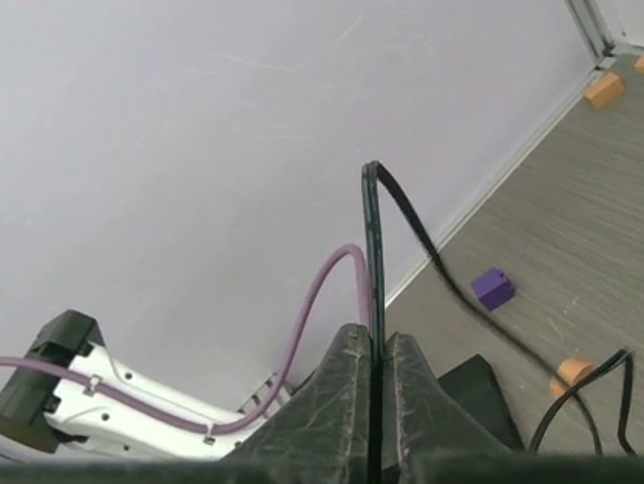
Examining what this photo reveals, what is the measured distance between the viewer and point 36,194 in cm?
80.1

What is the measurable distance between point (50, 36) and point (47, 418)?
0.431 m

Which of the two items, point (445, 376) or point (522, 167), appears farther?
point (522, 167)

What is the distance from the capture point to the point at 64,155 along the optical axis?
0.796 m

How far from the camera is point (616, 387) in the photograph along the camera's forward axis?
0.650 meters

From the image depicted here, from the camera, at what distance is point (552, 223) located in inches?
33.26

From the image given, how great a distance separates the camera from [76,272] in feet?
2.792

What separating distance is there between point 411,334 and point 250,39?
42.7cm

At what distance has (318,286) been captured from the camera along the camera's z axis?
0.979 m

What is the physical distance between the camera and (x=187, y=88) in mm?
821

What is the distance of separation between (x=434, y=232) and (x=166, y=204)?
38.9cm

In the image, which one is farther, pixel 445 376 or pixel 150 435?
pixel 445 376

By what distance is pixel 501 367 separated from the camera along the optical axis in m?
0.761

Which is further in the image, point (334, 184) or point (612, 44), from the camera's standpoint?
point (612, 44)

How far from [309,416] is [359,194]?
2.892 feet

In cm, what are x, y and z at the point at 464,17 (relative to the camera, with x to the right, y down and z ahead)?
(20.1, -31.4, 92.6)

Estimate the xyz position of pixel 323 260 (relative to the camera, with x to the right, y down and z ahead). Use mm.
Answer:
(5, 27, 981)
